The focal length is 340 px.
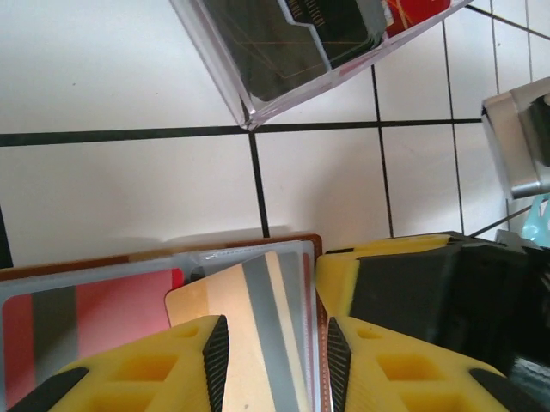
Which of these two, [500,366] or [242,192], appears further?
[242,192]

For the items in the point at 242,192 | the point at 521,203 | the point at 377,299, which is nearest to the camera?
the point at 377,299

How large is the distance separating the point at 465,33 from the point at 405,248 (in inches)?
9.56

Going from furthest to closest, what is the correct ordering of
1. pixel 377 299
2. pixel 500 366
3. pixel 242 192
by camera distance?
pixel 242 192, pixel 377 299, pixel 500 366

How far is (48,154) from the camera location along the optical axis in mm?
113

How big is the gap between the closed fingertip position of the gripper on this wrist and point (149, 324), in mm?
60

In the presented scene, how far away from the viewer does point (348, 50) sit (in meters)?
0.12

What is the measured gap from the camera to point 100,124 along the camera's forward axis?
0.401 ft

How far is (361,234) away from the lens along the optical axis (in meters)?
0.21

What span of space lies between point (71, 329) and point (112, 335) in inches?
0.53

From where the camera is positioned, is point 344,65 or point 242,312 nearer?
point 344,65

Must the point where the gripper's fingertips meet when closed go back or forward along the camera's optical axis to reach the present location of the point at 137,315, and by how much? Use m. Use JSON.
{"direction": "forward", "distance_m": 0.033}

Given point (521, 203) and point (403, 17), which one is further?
point (521, 203)

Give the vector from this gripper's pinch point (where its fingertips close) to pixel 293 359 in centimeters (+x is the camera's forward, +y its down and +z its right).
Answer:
(7.4, 4.1, 0.9)

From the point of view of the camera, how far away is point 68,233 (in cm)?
11.6

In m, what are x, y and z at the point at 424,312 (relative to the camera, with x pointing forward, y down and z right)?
(0.128, 0.039, 0.057)

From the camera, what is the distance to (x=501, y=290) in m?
0.12

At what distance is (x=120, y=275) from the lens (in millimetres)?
126

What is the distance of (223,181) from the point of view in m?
0.15

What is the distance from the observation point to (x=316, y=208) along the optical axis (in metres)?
0.19

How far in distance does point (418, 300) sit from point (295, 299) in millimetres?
61

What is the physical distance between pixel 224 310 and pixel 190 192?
5.2 centimetres

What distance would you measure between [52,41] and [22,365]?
106 millimetres

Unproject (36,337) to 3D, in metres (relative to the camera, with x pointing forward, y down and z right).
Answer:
(0.108, 0.042, -0.076)

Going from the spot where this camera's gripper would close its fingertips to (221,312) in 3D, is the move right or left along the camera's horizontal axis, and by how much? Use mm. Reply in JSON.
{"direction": "left", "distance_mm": 23}

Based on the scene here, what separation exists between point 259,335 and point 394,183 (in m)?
0.14

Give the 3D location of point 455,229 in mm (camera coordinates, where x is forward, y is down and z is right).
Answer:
(278, 18, 150)
